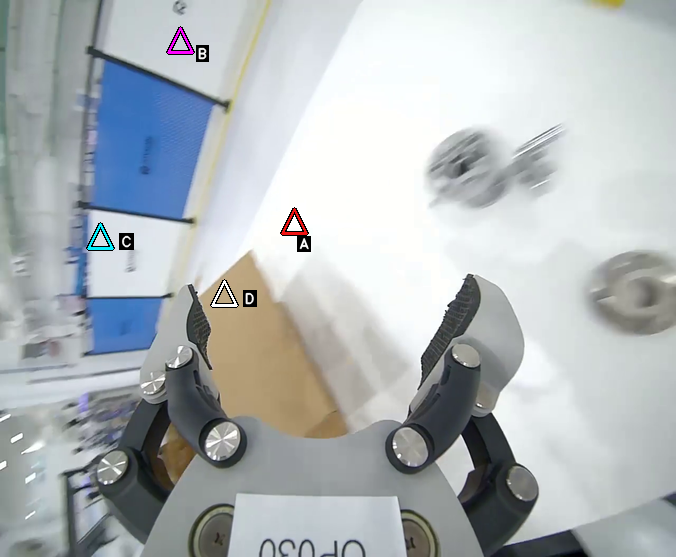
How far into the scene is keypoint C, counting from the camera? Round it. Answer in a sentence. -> I'd estimate 2.81 m.
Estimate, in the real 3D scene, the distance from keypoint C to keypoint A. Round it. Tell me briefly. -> About 3.43 m apart.
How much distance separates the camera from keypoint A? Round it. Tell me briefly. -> Depth: 0.46 m.
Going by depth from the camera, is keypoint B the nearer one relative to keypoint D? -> no
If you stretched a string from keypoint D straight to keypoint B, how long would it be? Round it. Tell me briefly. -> Straight line: 2.74 m.
